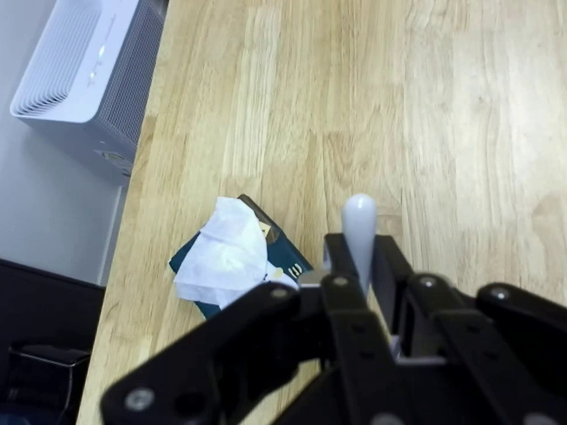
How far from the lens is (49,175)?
1080 millimetres

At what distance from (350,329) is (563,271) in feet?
1.197

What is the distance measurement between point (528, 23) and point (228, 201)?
14.70 inches

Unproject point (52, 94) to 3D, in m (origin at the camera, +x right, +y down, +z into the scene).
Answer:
(-0.486, -0.250, 0.917)

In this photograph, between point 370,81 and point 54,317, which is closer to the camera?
point 370,81

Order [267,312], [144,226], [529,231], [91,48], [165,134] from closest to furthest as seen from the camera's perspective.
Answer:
[267,312] < [529,231] < [144,226] < [165,134] < [91,48]

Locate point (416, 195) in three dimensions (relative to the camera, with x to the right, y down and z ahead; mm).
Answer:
(134, -17, 437)

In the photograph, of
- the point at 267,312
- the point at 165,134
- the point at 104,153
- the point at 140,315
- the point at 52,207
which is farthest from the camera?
the point at 52,207

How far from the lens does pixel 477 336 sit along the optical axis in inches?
3.75

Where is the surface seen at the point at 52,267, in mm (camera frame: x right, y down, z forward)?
(-588, 141, 1106)

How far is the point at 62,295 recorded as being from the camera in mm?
1077

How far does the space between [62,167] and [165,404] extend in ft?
3.873

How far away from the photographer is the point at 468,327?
3.88 inches

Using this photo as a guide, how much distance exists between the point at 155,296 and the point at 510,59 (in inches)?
17.99

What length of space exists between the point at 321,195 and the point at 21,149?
2.798ft

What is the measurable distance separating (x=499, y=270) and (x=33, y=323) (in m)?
0.991

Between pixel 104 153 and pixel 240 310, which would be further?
pixel 104 153

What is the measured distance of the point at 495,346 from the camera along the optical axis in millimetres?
92

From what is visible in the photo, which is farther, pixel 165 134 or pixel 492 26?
pixel 165 134

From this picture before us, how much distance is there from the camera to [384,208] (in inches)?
17.38

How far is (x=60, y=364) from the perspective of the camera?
31.54 inches

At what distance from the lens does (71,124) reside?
888 mm

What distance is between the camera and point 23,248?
3.350 ft
